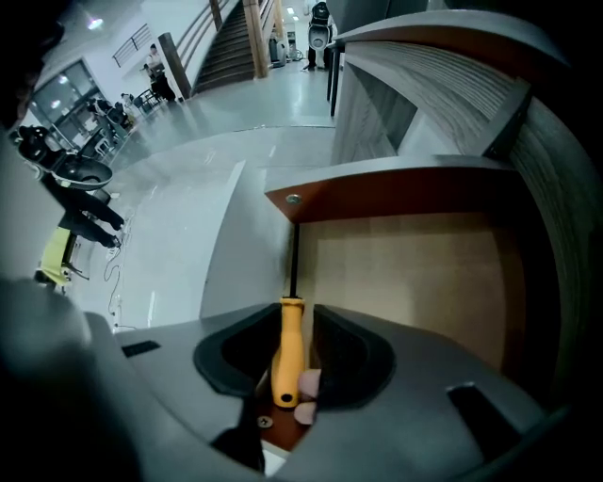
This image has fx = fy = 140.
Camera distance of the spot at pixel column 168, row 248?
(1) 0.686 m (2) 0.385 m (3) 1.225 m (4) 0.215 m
1
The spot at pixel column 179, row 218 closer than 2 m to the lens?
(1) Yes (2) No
1
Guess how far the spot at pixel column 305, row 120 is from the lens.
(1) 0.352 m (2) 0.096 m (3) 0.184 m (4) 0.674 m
4
